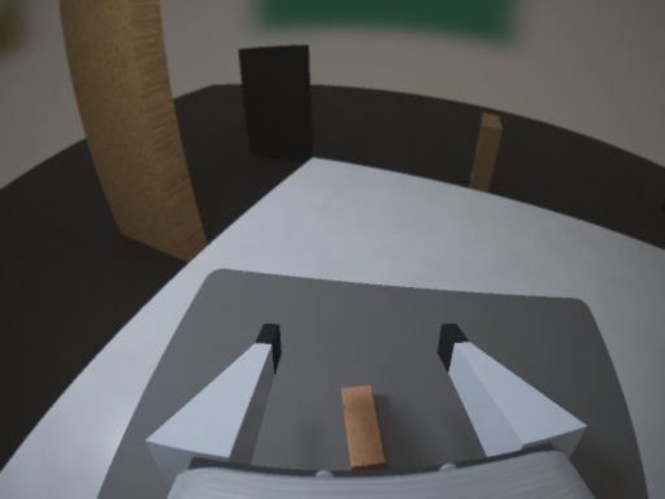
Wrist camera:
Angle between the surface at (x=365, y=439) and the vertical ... 90°
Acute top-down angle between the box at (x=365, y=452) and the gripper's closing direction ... 84°
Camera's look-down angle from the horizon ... 39°
